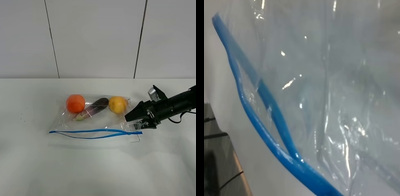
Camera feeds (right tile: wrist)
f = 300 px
With respect to the gripper tips, the lateral displacement of the bag at (x=370, y=70) is 32 mm right.
The gripper's remaining advance to be level with the bag at (x=370, y=70) is 106 mm.
In the tool frame, the bag at (x=370, y=70)'s up/down displacement from the approach line is 6 mm up.
